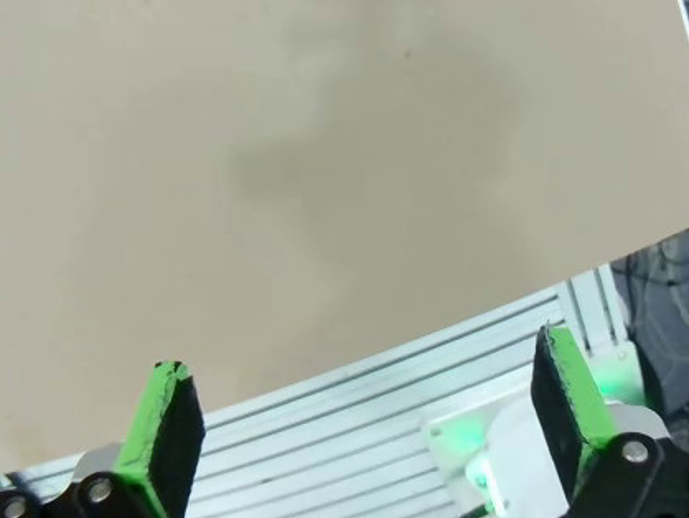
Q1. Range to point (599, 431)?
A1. around 9.6 cm

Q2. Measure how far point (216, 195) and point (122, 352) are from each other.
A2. around 14.1 cm

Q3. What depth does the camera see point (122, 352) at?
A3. around 41.5 cm

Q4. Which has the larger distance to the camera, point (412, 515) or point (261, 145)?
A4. point (412, 515)

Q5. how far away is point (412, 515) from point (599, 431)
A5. around 60.7 cm

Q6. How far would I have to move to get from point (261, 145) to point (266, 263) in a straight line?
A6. around 7.6 cm

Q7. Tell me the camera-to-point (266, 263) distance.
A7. around 38.9 cm

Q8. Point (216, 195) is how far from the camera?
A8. around 37.7 cm

